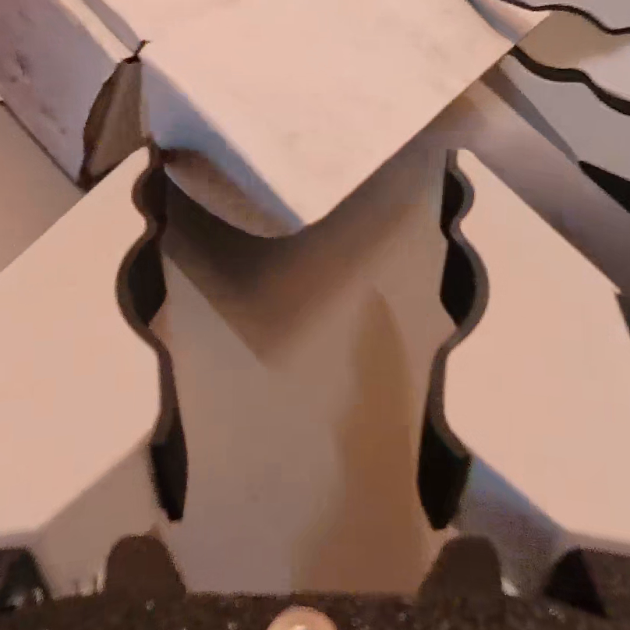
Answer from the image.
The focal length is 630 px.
Operator: What's the z-distance of point (355, 446) from the camera? (Unit: cm)
Robot: 18.3
Operator: Estimate how far from the lens point (306, 372) is. (Unit: cm)
Robot: 18.3
Operator: Report the depth value at point (61, 132). (Unit: cm)
Robot: 15.5
